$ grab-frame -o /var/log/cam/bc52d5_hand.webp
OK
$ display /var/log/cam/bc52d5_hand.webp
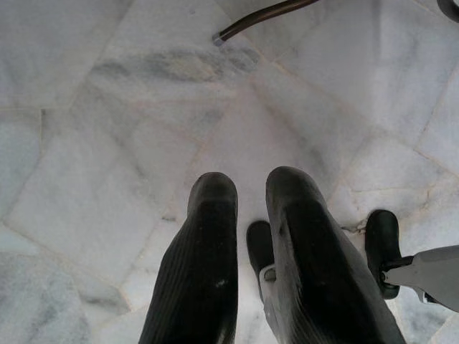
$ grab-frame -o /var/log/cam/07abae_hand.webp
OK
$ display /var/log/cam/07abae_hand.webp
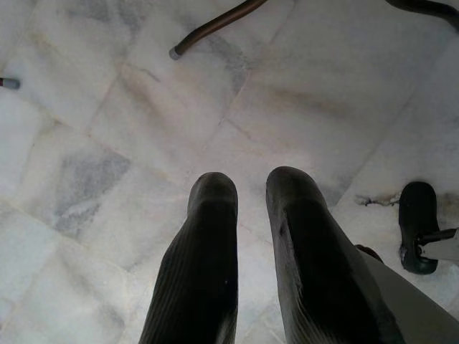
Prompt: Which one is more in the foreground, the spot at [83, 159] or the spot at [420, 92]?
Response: spot at [420, 92]

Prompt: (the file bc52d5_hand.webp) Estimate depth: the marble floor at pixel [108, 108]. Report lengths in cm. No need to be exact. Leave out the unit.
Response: 69

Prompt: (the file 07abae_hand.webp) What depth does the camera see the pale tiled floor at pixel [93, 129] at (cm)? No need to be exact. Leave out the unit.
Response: 72

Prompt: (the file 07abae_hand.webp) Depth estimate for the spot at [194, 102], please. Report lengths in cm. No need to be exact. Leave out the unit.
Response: 68

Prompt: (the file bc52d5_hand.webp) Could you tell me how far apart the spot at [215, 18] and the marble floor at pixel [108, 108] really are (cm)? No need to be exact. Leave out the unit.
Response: 33

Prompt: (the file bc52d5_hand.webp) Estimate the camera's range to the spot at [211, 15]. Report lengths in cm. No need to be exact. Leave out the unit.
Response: 69

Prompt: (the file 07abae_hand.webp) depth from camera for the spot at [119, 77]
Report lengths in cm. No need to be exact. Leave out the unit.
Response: 71

